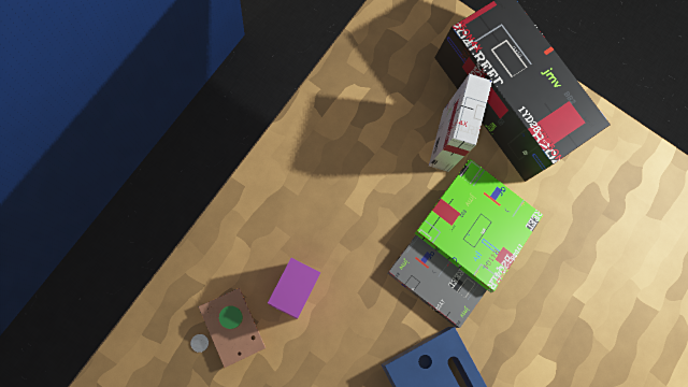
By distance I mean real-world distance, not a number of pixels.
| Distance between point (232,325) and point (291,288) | 0.092 m |
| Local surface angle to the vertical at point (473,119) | 90° |
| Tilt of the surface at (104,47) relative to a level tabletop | 90° |
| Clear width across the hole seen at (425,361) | 0.018 m |
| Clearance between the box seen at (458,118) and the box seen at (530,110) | 0.017 m |
